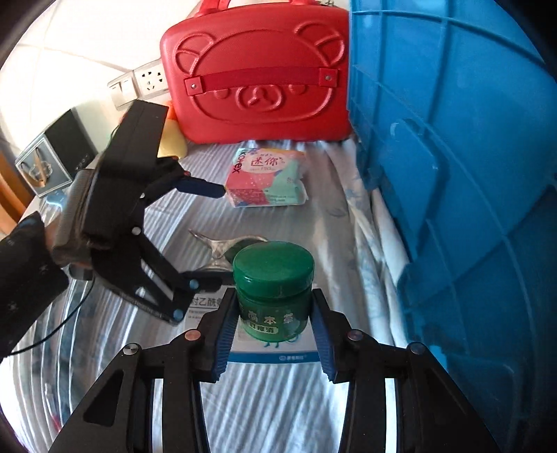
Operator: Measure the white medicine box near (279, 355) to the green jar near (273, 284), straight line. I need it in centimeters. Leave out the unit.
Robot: 9.3
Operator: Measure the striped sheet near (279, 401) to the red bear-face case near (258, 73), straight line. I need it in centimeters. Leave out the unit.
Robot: 35.9
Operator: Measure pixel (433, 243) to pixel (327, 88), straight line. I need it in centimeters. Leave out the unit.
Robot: 25.3
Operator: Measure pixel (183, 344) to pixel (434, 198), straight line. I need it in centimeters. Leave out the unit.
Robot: 11.7
